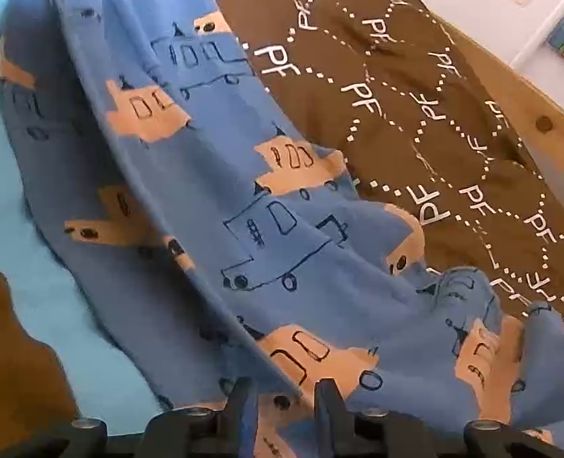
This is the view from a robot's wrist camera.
### Can you tell how far the spot at [537, 201] is from the camera?
458 mm

### Can you tell how far the spot at [407, 77] is from the camera?
460 mm

### Can you tell how far the spot at [419, 356] is from the camera?
224 mm

### Can you tell how far the spot at [262, 453] is from the camera?
158 mm

### Can you tell how far the spot at [388, 358] is from the camera?
222 mm

### Can you tell how far the spot at [278, 111] is from the camera?
355 mm

### The spot at [264, 185] is less than 500 mm from camera, true? (Y/N)
Y

### how far the spot at [262, 453] from the spot at [537, 201]
410 mm

